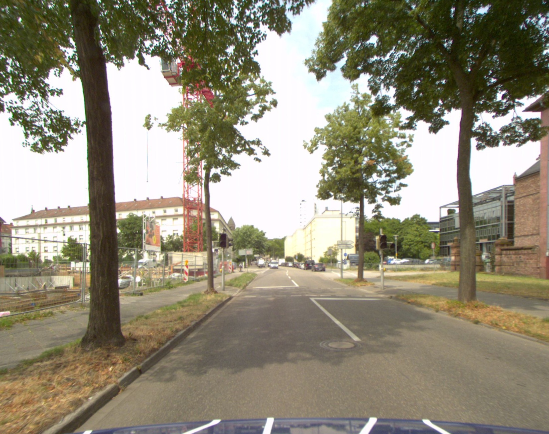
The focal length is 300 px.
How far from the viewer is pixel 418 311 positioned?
9.51 metres

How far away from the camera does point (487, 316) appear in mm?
7678

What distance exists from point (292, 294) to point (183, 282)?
320 inches

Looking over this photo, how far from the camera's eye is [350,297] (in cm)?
1310

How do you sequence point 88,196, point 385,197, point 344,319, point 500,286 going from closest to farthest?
point 88,196 < point 344,319 < point 500,286 < point 385,197

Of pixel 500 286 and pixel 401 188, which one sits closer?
pixel 500 286

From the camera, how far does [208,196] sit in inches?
524

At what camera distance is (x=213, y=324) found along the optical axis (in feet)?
26.6

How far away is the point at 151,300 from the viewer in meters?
11.7

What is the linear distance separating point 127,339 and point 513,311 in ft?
33.5

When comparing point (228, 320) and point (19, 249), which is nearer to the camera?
point (19, 249)

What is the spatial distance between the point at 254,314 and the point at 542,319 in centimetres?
773

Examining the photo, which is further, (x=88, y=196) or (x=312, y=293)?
(x=312, y=293)

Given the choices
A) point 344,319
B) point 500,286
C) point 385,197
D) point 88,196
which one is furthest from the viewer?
point 385,197

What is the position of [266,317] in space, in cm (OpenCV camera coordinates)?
(-27, 312, 907)

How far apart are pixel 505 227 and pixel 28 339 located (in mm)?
80708

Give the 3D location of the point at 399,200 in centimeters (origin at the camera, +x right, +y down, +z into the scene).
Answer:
(854, -102, 2147)

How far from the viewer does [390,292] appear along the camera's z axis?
14.7 m

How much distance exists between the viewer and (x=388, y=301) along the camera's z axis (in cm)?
1187

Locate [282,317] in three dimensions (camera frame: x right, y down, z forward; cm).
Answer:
(20, 290, 839)

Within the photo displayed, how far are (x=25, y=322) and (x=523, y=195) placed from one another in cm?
7760

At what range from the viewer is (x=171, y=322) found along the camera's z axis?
757 centimetres

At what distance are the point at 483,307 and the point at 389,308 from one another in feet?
8.83
